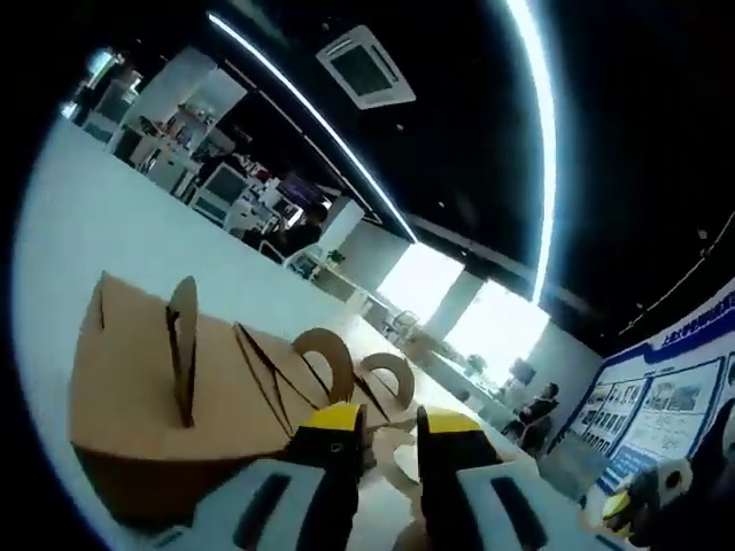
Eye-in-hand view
Depth of the spot at pixel (320, 406) from the viewer? Tell me briefly. About 0.12 metres.
In terms of distance from the camera, does the spot at pixel (516, 163) exceed the spot at pixel (285, 180)? Nope
What is the distance between the spot at pixel (435, 321) and the spot at pixel (320, 406), measured point to point? Tell me briefly. Just about 4.93 metres.
What is the distance between the camera and the spot at pixel (535, 302)? Tell me briefly. Estimated at 4.11 metres.
does the spot at pixel (435, 321) exceed 4 metres in distance from the camera Yep
Say the depth of the spot at pixel (516, 336). Tell me briefly. 4.24 metres.
What is the depth value of the spot at pixel (319, 388)? Answer in a sentence. It's 0.14 metres away.
Please compute the straight-line distance between the spot at pixel (285, 180) and the spot at pixel (319, 388). Tell me briefly. Just about 3.22 metres.
